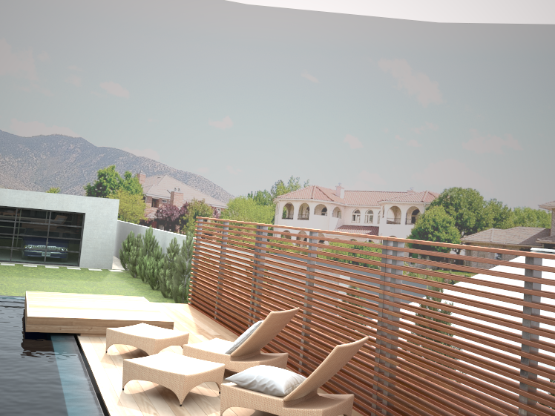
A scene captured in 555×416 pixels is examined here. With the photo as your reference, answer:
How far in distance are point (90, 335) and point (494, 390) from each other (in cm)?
581

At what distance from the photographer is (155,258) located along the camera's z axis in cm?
2034

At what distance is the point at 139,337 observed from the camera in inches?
312

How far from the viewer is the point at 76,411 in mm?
5820

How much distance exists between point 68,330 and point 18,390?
270 centimetres

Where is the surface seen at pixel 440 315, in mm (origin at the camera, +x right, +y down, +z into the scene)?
(1350, 888, 5632)

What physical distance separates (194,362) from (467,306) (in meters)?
8.81

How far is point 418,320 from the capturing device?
5.87 meters

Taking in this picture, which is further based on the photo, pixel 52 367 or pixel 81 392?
pixel 52 367

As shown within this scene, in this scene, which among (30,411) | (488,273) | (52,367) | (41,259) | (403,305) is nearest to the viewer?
(488,273)

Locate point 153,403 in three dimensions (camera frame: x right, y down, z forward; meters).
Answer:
(-1.17, 1.82, 6.26)

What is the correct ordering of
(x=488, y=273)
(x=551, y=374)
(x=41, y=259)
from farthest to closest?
(x=41, y=259) → (x=488, y=273) → (x=551, y=374)

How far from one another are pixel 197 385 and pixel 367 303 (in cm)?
199

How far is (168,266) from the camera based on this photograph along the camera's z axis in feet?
61.3

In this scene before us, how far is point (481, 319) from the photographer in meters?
5.12

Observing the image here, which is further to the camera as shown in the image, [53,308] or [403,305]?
[53,308]

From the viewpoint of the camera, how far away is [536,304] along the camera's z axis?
15.1 ft

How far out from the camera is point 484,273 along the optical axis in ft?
16.8

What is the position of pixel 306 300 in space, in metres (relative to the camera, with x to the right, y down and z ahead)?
(0.35, 1.11, 8.03)

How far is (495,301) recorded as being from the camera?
14064 millimetres

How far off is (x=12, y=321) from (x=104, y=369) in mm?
3006

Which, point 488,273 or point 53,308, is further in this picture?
point 53,308

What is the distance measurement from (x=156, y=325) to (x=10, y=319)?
7.40 ft
